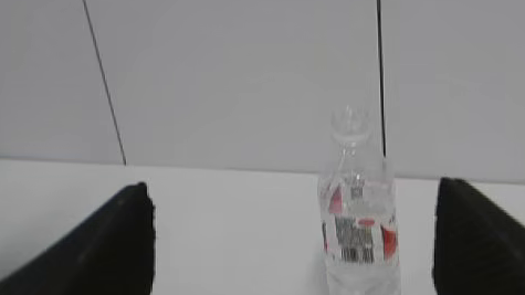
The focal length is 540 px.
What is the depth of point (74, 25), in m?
0.68
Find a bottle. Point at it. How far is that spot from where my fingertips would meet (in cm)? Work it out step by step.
Where the fingertips would meet: at (291, 218), depth ≈ 12.1 cm
Bottle: at (360, 241), depth ≈ 38.5 cm
Forward = object depth − fingertip depth = 38.5 − 12.1 = 26.4 cm
Right of the fingertips ≈ 4.7 cm
Down from the fingertips ≈ 7.2 cm
Total distance = √(forward² + right² + down²) = √(26.4² + 4.7² + 7.2²) = 27.8 cm
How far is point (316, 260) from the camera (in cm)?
56.4
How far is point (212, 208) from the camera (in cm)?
65.7
